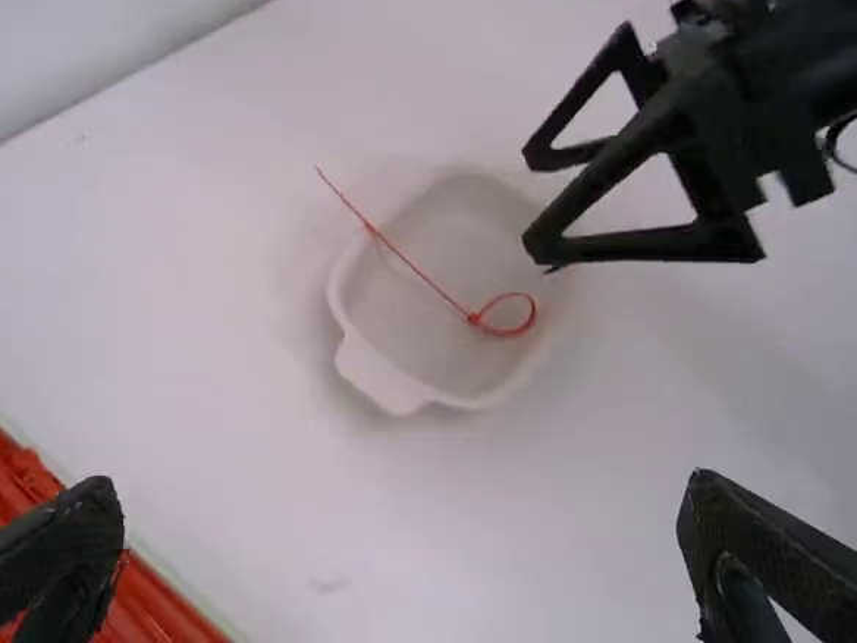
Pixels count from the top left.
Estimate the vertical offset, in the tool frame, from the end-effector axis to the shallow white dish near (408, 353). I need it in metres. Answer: In gripper coordinates, the vertical correction needed to align with the shallow white dish near (408, 353) is 0.133 m down.
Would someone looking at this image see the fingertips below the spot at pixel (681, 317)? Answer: Yes.
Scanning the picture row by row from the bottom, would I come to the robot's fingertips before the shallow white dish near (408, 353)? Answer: Yes.
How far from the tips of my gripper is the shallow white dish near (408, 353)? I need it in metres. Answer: The shallow white dish near (408, 353) is located 0.295 m from the end effector's fingertips.
